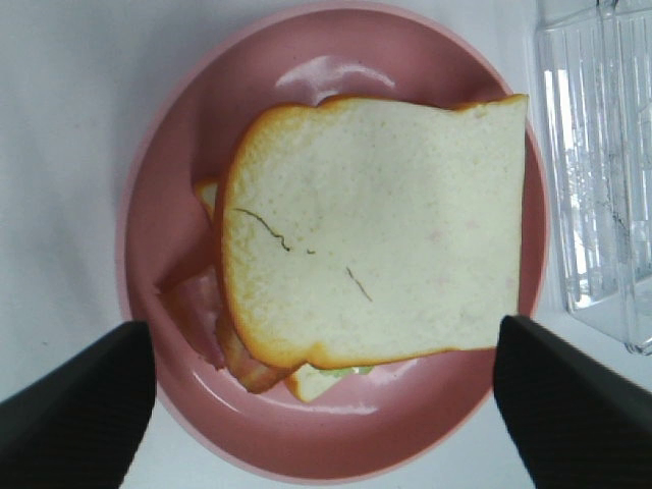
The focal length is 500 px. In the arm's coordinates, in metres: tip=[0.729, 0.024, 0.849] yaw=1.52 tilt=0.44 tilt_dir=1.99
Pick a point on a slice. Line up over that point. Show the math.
Slice: pixel (370, 224)
Where the gripper would land: (252, 284)
Error right in the image ~ 0.046 m
Error up in the image ~ 0.019 m
Image right, in the arm's axes = (cos(yaw), sin(yaw)) = (cos(1.52), sin(1.52)) = (0.051, 0.999)
Image up, in the arm's axes = (-sin(yaw), cos(yaw)) = (-0.999, 0.051)
Move = error right * image right + error up * image up = 0.046 * (0.051, 0.999) + 0.019 * (-0.999, 0.051) = (-0.017, 0.047) m
New position = tip + move = (0.729, 0.024) + (-0.017, 0.047) = (0.712, 0.071) m
Length of the move = sqrt((-0.017)**2 + 0.047**2) = 0.050 m
Lined up already (within 0.02 m)? 0.050 >= 0.02, so no
